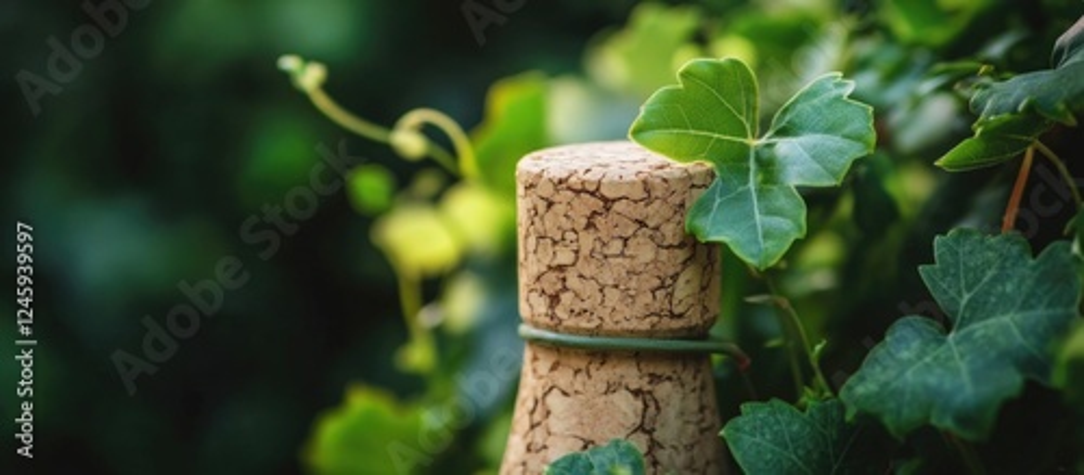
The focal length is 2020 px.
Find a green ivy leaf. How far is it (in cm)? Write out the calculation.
Pixel: (751, 157)
Edge pixels: (634, 122), (844, 174)
Apparent size = √((844 - 634)² + (174 - 122)²) = 216 px
Actual size ≈ 3.1 cm
Depth = focal length · actual size / apparent size = 2020 · 3.1 / 216 = 29.0 cm
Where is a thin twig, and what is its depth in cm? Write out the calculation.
Pixel: (1017, 191)
Edge pixels: (1002, 233), (1033, 146)
Apparent size = √((1033 - 1002)² + (233 - 146)²) = 92 px
Actual size ≈ 1.4 cm
Depth = focal length · actual size / apparent size = 2020 · 1.4 / 92 = 30.7 cm
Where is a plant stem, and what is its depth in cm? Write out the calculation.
Pixel: (404, 120)
Edge pixels: (308, 98), (473, 152)
Apparent size = √((473 - 308)² + (152 - 98)²) = 174 px
Actual size ≈ 3.3 cm
Depth = focal length · actual size / apparent size = 2020 · 3.3 / 174 = 38.3 cm
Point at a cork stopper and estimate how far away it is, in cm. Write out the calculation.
Pixel: (612, 244)
Edge pixels: (523, 159), (705, 330)
Apparent size = √((705 - 523)² + (330 - 159)²) = 250 px
Actual size ≈ 3.6 cm
Depth = focal length · actual size / apparent size = 2020 · 3.6 / 250 = 29.1 cm
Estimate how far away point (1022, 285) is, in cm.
26.5
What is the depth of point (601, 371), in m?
0.295
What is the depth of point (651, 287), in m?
0.289
